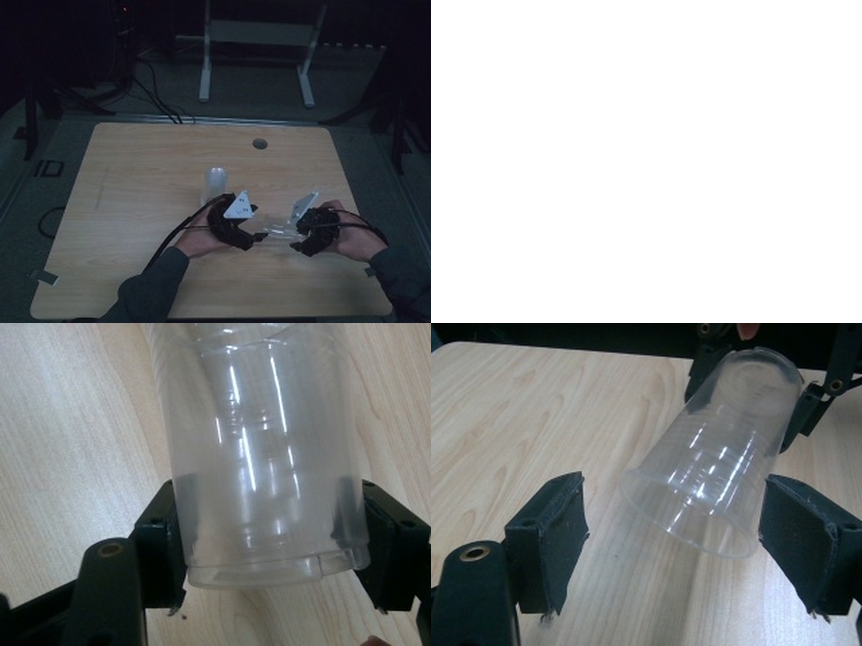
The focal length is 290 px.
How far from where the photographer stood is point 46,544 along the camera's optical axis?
6.73 inches

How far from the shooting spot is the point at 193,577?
7.7cm

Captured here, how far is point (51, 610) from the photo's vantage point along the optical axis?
6.7cm

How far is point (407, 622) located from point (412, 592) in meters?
0.15

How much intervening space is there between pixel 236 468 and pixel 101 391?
129 millimetres

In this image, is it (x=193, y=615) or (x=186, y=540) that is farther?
(x=193, y=615)

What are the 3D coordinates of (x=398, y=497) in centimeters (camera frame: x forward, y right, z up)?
(18.1, 11.9, -0.8)

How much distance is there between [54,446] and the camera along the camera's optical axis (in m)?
0.17

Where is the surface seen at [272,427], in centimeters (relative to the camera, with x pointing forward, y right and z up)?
(7.0, 1.4, 1.4)

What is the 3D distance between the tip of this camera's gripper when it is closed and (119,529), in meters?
0.10

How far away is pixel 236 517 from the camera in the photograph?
72 millimetres

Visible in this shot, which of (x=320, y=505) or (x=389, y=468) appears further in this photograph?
(x=389, y=468)

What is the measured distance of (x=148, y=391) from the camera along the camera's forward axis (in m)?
0.17

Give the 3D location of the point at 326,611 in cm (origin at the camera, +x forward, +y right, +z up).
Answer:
(18.1, 7.1, -8.1)

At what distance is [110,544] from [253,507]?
0.117 feet

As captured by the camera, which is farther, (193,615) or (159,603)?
(193,615)

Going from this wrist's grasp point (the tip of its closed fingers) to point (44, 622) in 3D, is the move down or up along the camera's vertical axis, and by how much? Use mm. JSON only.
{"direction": "down", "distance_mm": 23}

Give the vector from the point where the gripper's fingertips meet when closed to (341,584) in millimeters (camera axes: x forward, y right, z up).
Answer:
(70, 63, -58)

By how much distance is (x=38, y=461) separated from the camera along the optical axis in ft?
0.55

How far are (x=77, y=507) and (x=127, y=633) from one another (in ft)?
0.46

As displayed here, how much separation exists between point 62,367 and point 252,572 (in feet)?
0.52

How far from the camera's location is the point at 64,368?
168 millimetres

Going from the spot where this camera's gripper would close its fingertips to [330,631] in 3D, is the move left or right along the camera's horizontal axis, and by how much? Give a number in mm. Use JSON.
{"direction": "right", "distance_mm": 56}

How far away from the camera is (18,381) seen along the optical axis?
0.17 meters

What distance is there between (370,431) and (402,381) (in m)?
0.04
